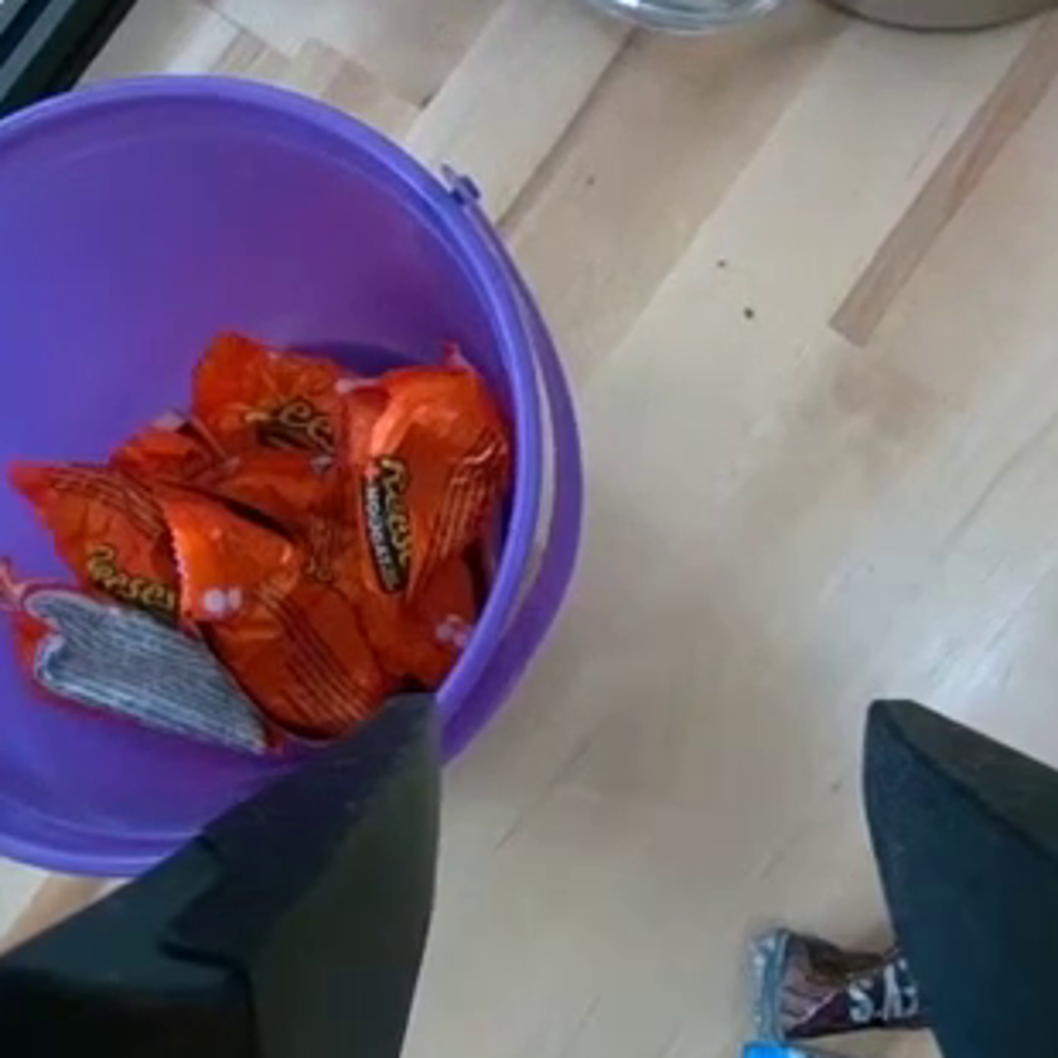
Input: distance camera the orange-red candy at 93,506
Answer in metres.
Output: Around 0.262 metres.
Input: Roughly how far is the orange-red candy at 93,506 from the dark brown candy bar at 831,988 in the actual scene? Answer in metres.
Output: Around 0.213 metres.
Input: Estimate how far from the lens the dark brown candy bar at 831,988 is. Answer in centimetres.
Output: Around 27.1 centimetres.
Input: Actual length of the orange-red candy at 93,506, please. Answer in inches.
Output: Around 1.8 inches.
